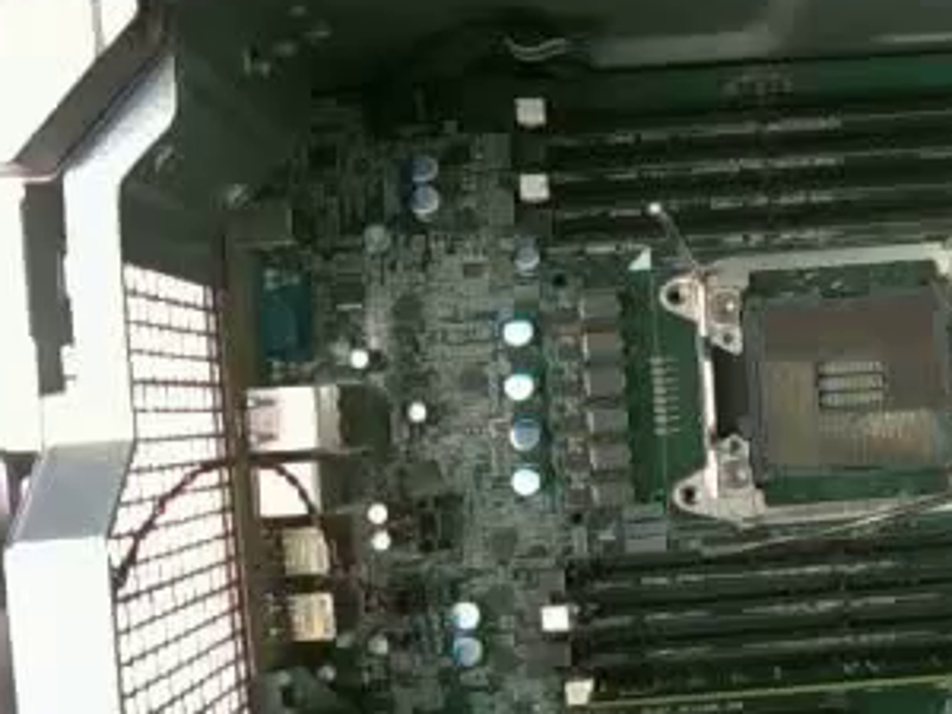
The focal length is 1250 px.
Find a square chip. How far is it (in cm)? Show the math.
Pixel: (852, 372)
Edges: (846, 297), (856, 472)
Span in the image = sqrt((856 - 846)**2 + (472 - 297)**2) = 175 px
Physical span ~ 4.9 cm
Distance from the camera = focal length * physical span / span in the image = 1250 * 4.9 / 175 = 35.0 cm
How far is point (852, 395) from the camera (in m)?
0.352
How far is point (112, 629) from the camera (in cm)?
20.2
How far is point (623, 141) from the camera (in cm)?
34.8
